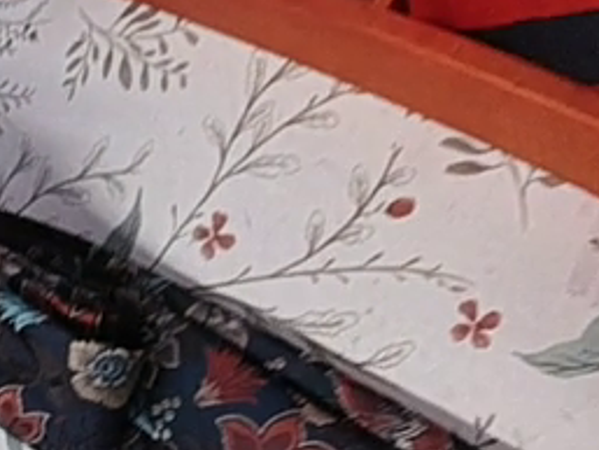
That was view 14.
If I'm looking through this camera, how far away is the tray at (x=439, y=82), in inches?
It's roughly 7.2 in from the lens.
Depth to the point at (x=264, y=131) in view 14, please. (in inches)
It's roughly 9.5 in from the lens.
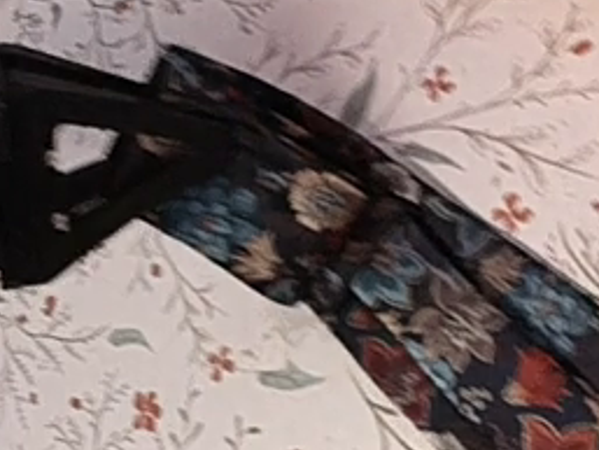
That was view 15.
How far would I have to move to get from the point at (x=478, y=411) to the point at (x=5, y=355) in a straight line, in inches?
approx 11.1 in
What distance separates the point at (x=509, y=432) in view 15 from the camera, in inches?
It's about 9.1 in away.
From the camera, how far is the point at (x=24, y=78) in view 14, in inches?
Maybe 11.6 in.
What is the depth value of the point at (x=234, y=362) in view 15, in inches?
Somewhere near 12.5 in.
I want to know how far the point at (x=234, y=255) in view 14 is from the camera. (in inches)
I'd estimate 9.2 in.
